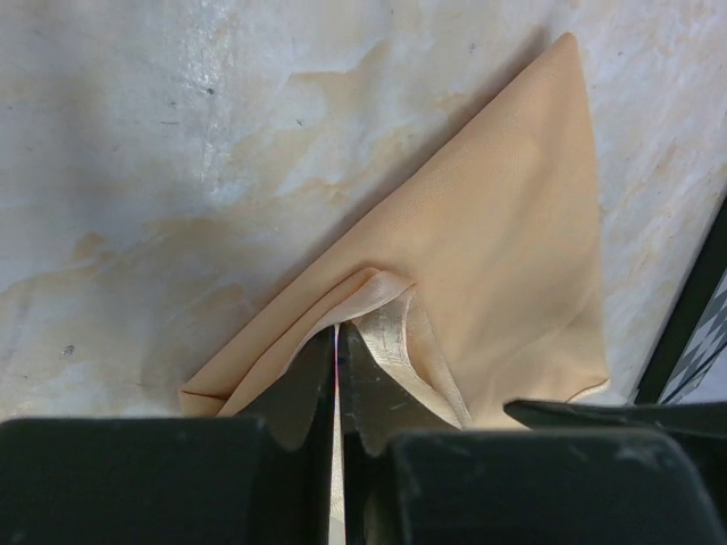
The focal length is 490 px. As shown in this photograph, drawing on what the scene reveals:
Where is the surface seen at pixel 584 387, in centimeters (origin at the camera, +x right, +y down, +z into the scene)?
(14.6, 7.7, 33.2)

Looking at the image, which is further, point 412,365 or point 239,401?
point 412,365

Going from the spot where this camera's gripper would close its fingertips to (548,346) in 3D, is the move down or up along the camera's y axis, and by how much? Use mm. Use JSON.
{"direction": "down", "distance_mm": 23}

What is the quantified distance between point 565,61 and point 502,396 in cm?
17.5

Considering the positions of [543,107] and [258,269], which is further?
[543,107]

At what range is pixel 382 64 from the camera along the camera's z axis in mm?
122

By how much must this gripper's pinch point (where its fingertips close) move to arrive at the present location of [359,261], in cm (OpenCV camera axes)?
(0.7, -2.3, 0.0)

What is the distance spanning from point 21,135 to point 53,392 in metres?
0.060

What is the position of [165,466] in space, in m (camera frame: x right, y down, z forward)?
(-0.013, 0.012, 0.031)

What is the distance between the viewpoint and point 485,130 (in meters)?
0.156

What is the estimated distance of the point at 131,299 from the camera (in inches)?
4.33

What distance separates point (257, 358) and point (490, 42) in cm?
11.2

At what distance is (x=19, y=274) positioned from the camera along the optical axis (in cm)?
9.2

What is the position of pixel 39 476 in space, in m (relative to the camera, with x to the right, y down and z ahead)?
(-0.021, 0.013, 0.030)

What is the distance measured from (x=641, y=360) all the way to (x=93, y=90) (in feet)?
1.581

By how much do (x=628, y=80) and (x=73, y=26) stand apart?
198 millimetres

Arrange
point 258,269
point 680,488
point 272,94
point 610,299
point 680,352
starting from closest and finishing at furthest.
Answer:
point 680,488 < point 272,94 < point 258,269 < point 610,299 < point 680,352

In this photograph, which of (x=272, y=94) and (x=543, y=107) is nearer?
(x=272, y=94)

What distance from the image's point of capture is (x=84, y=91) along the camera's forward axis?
85 mm

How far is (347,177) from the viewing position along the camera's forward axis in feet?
0.436

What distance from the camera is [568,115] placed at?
17.8 cm

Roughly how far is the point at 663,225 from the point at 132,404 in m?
0.314

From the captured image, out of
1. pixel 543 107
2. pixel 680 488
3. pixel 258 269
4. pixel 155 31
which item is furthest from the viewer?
pixel 543 107

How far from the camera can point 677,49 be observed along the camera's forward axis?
0.694ft

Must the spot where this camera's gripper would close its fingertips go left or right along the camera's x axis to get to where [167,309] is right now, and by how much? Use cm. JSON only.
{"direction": "left", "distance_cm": 4.0}

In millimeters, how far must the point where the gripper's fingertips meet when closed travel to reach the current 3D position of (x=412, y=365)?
50

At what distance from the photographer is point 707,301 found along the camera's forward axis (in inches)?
15.58
